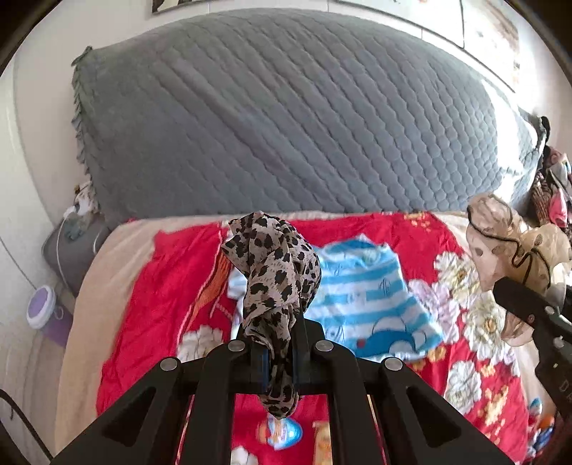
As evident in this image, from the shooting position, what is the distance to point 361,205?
630 millimetres

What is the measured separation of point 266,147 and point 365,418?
56.1 cm

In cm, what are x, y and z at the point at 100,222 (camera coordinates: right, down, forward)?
(-67.5, -8.5, 60.7)

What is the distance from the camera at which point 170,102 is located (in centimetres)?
41.3

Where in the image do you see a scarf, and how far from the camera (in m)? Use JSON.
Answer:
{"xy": [274, 272], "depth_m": 0.094}

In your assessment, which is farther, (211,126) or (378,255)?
(211,126)

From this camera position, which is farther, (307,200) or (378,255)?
(307,200)

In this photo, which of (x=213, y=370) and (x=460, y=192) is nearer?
(x=213, y=370)

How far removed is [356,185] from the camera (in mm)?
595

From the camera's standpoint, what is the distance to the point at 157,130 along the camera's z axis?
1.466ft

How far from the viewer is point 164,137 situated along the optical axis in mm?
462

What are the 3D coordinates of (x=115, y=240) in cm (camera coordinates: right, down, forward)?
(-48.5, -1.3, 50.5)

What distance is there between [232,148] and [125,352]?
1.670ft

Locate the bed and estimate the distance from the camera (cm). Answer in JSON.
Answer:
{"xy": [118, 358], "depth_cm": 26.9}

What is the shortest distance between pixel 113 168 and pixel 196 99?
0.318m

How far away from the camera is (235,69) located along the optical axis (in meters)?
0.395

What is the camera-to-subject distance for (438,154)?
0.545 metres

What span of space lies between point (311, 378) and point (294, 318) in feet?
0.095

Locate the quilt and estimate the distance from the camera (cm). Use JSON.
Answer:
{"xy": [154, 304], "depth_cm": 36.1}

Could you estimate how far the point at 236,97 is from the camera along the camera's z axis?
1.435 ft
